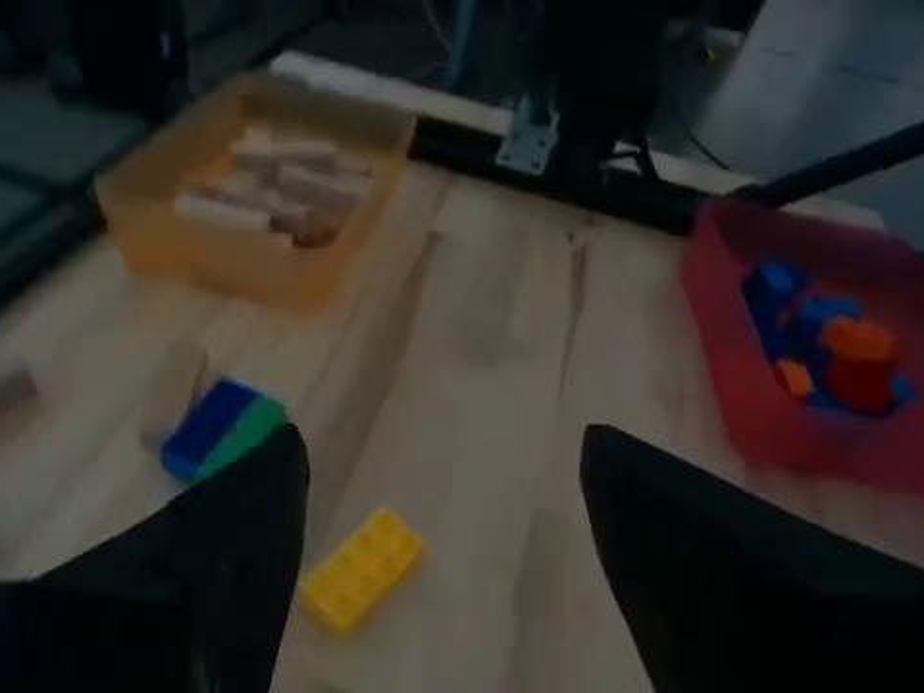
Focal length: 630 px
Longest visible extent of the small yellow plastic brick, in millimeters?

approx. 65 millimetres

How wide does the small yellow plastic brick measure, in millimeters?

approx. 34 millimetres

